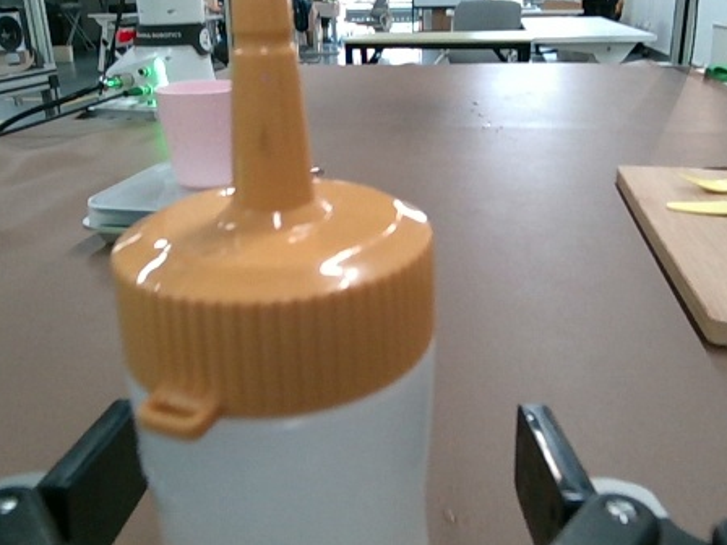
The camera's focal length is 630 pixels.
Along the approach axis only, how far from the fingertips to the cup near 192,104 (mm)? Number only.
344
Which way should you move, and how far in each direction, so you point directly at the cup near 192,104 (mm)?
133 to the left; 86 up
Estimate the distance between the fingertips and the translucent squeeze bottle. I need it in mm. Number only.
94
